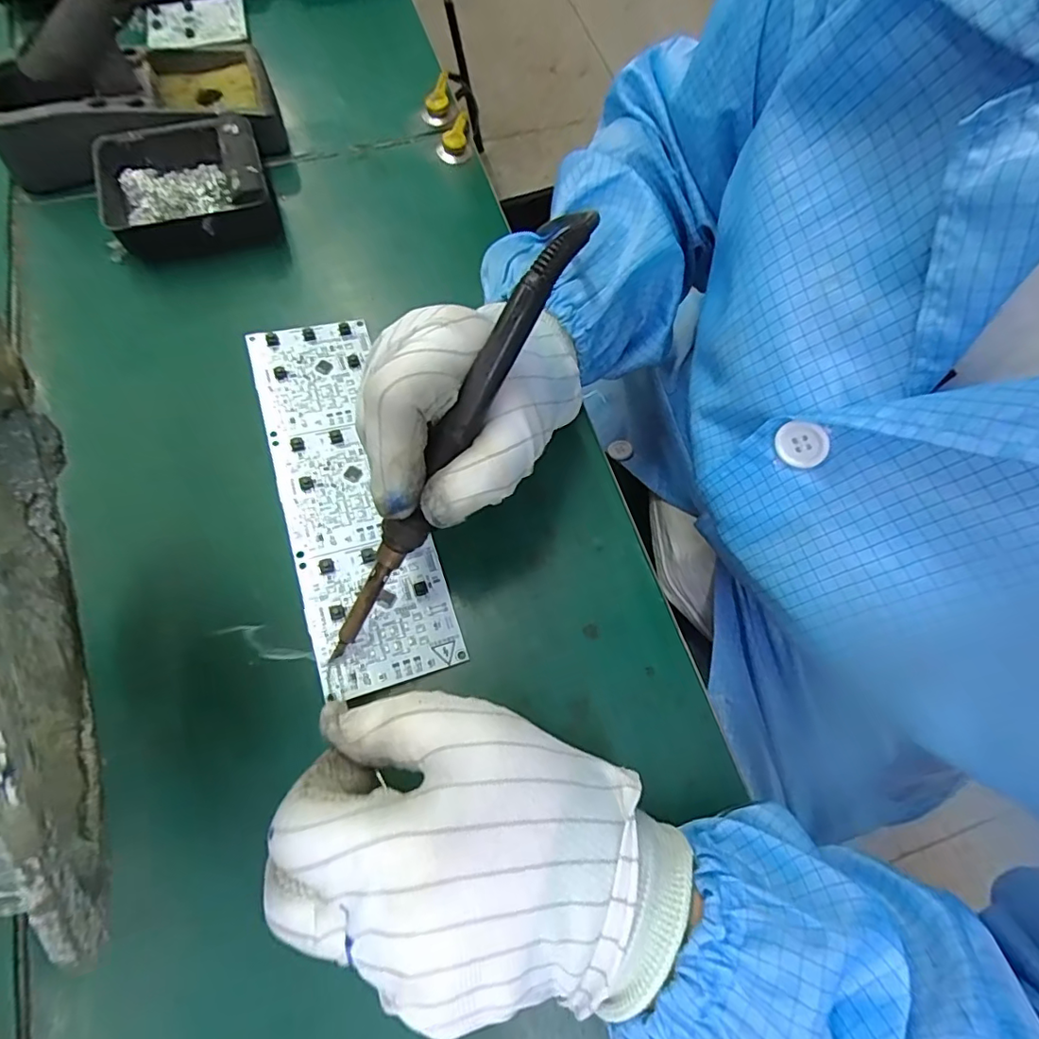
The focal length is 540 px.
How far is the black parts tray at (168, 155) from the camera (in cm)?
33.5
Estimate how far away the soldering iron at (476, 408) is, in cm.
21.7
